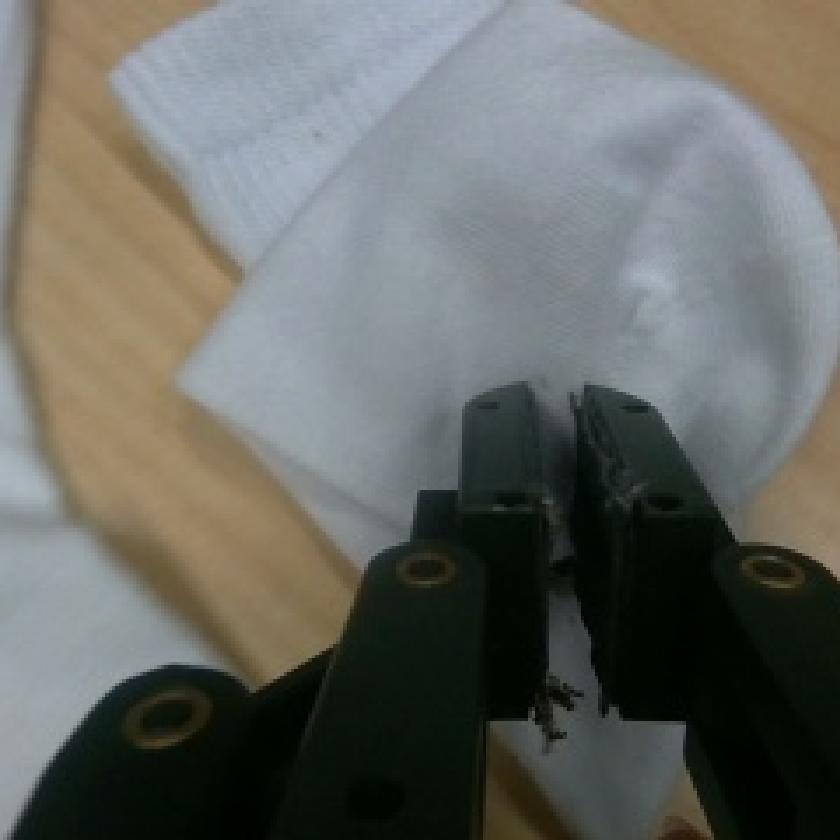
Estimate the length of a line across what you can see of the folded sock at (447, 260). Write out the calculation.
Actual span ≈ 7.9 cm
Endpoints: (238, 291), (820, 205)
Span in the image = √((820 − 238)² + (291 − 205)²) = 588 px
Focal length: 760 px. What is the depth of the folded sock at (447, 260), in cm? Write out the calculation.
Distance from the camera = focal length × actual span ÷ span in the image = 760 × 7.9 ÷ 588 = 10.2 cm
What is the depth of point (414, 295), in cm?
10.2
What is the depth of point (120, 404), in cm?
11.6
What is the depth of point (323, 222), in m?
0.10
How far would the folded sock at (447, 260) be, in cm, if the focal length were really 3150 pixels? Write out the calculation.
Distance from the camera = focal length × actual span ÷ span in the image = 3150 × 7.9 ÷ 588 = 42.3 cm
